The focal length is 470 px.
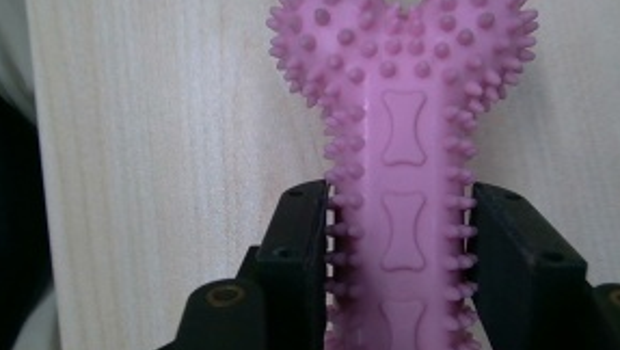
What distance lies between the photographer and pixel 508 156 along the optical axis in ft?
0.394

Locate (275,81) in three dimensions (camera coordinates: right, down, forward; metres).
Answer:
(-0.009, -0.026, 0.134)

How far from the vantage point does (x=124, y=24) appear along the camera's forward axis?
0.143 m

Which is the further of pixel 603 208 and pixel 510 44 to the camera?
pixel 603 208

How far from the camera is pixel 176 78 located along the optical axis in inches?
5.47

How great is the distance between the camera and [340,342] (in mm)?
77

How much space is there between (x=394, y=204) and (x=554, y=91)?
72 mm

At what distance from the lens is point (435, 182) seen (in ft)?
0.248

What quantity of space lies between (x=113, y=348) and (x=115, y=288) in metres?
0.017

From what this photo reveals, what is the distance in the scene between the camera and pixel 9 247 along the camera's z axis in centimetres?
23.1

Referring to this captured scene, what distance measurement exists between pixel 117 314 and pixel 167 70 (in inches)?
2.77

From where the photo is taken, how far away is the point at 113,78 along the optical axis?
0.142 meters

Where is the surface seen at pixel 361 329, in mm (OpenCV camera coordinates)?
(8, 25, 75)

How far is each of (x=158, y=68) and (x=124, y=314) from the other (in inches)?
2.77

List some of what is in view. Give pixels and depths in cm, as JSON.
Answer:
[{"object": "pink spiked bone toy", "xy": [402, 141], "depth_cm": 7.7}]

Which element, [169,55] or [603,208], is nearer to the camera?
[603,208]

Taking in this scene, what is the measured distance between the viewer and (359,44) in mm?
81

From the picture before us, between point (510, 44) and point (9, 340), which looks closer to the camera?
point (510, 44)
